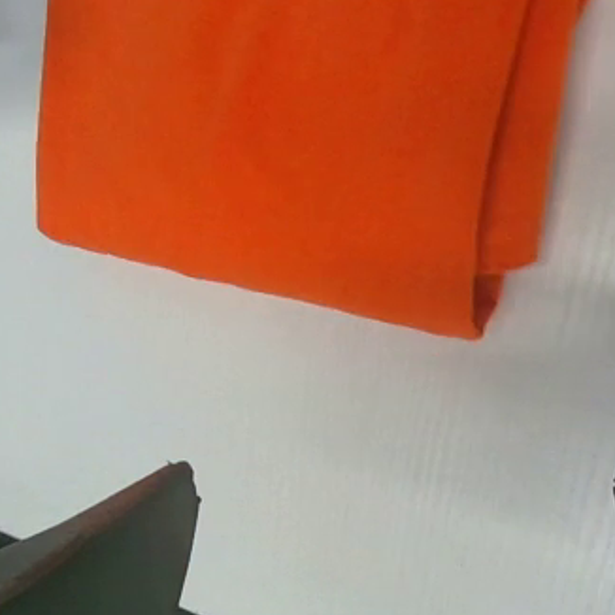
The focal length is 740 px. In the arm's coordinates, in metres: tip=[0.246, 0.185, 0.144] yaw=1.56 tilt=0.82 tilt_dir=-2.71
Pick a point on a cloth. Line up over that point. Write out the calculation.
Cloth: at (299, 114)
Spot straight below the gripper: (562, 382)
Gap right in the picture ≈ -0.102 m
Gap up in the picture ≈ 0.101 m
Picture right, in the arm's axes = (cos(yaw), sin(yaw)) = (cos(1.56), sin(1.56)) = (0.011, 1.000)
Picture up, in the arm's axes = (-sin(yaw), cos(yaw)) = (-1.000, 0.011)
Move = gap right · picture right + gap up · picture up = -0.102 · (0.011, 1.000) + 0.101 · (-1.000, 0.011) = (-0.102, -0.101) m
Goal = tip + move = (0.246, 0.185) + (-0.102, -0.101) = (0.144, 0.084) m
Length of the move = √((-0.102)² + (-0.101)²) = 0.144 m
Lined up before the move (within 0.02 m)? 0.144 ≥ 0.02, so no
